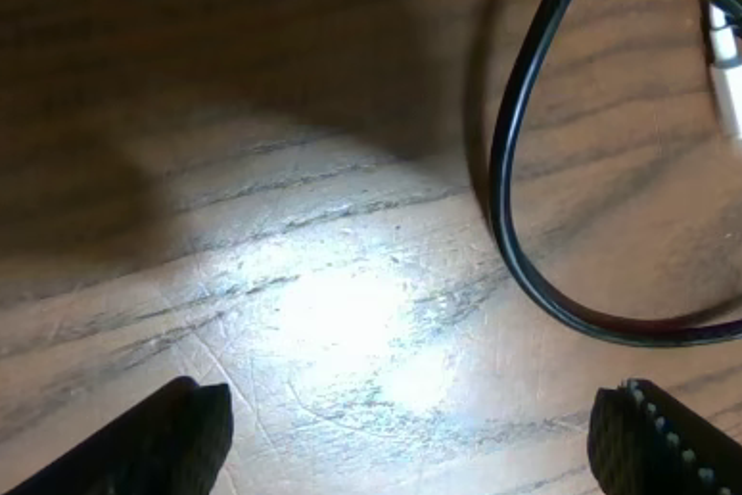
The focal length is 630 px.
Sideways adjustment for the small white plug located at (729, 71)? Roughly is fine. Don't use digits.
right: seven centimetres

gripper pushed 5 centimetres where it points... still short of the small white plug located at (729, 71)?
yes

